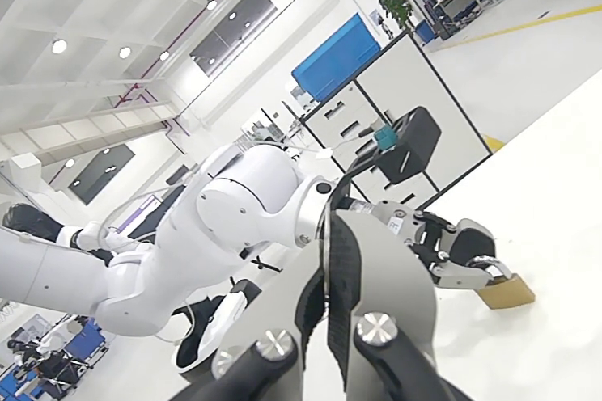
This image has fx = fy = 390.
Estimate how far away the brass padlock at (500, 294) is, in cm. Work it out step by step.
Real size: about 4.0 cm
Opposite edges: (483, 299), (529, 287)
Size in pixels = sqrt((529 - 483)^2 + (299 - 287)^2) = 48 px
Distance = focal length * real size / size in pixels = 390 * 4.0 / 48 = 32.5 cm
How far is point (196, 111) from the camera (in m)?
5.69
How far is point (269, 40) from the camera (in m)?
5.55
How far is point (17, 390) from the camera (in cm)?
375.2
